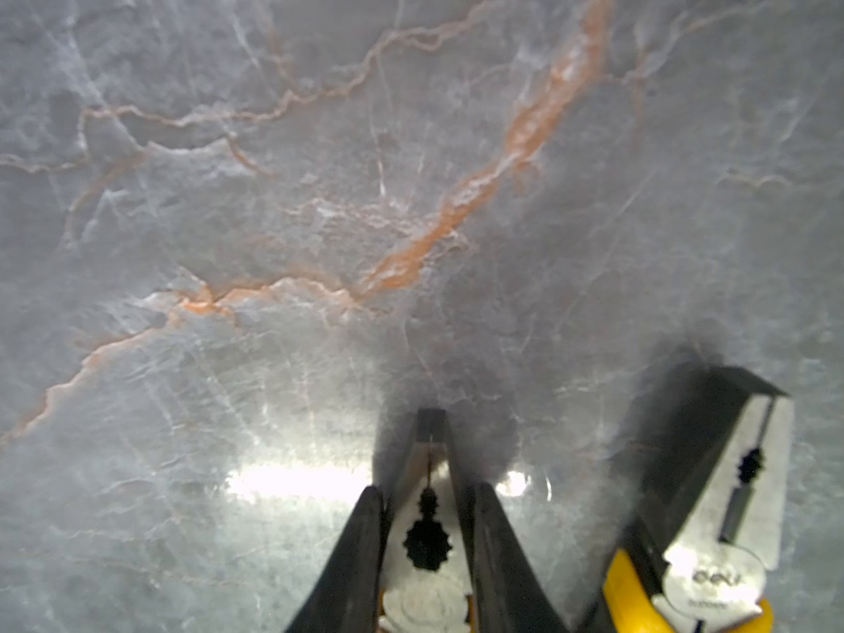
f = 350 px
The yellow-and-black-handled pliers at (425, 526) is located 0.5 inches from the end effector's fingertips.
